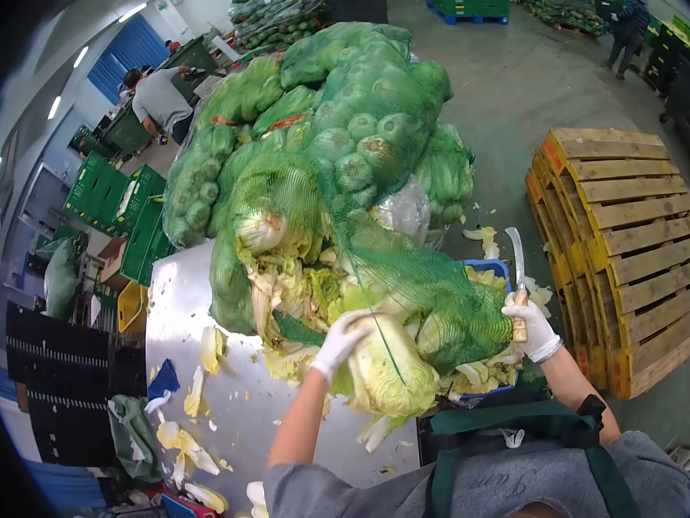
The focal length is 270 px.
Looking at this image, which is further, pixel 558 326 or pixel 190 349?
pixel 558 326

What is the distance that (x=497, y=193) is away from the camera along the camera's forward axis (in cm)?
146.0

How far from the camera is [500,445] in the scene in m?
0.24

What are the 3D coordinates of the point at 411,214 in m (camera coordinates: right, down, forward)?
(0.194, -0.130, 0.752)

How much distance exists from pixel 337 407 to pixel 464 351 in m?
0.33

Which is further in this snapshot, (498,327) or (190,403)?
(190,403)

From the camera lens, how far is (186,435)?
0.67 m

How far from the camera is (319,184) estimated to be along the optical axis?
0.58 m

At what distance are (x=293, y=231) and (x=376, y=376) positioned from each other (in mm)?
354

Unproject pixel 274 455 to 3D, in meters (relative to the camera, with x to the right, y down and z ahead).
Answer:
(-0.119, 0.302, 0.318)

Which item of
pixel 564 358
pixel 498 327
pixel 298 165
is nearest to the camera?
pixel 564 358

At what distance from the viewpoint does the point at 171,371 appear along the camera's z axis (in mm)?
805

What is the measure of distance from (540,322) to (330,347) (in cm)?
35.4

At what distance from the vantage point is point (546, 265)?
1.21 meters

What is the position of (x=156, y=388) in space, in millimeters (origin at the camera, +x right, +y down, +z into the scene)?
(-810, 526, 803)

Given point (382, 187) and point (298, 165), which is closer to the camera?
point (298, 165)

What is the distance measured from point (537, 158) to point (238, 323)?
151.3cm

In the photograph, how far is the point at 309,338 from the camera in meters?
0.57

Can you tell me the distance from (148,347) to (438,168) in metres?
1.42

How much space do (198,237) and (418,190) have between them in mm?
967

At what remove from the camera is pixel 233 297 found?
610mm

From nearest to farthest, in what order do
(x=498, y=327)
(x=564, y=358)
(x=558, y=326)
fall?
(x=564, y=358) < (x=498, y=327) < (x=558, y=326)

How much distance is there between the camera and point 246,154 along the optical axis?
1.09 meters
